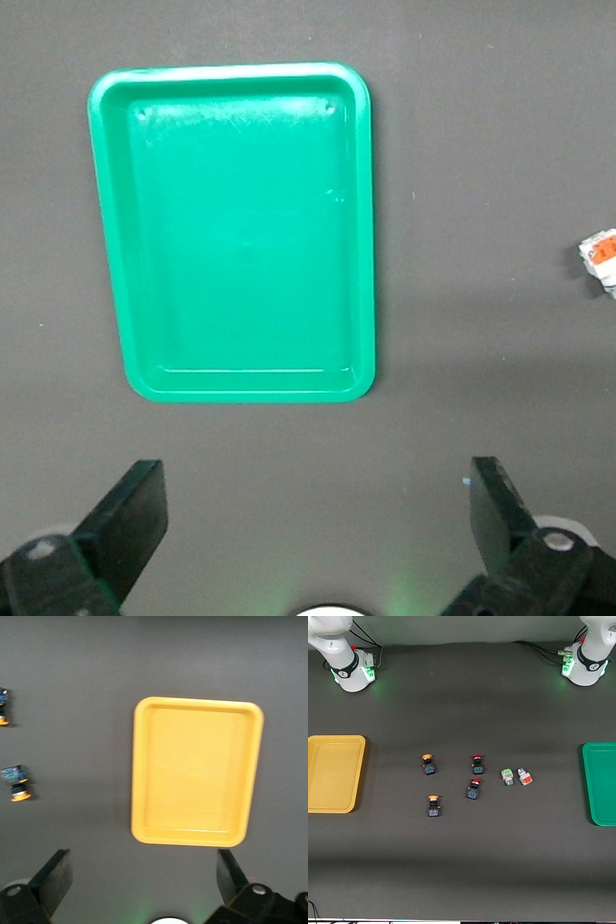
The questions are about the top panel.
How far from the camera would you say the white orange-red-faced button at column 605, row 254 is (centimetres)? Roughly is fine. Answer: 50 cm
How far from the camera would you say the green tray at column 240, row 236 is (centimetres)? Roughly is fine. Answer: 54 cm
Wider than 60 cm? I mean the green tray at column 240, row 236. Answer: no
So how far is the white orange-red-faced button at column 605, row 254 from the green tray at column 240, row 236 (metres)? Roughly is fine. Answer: 0.36 m
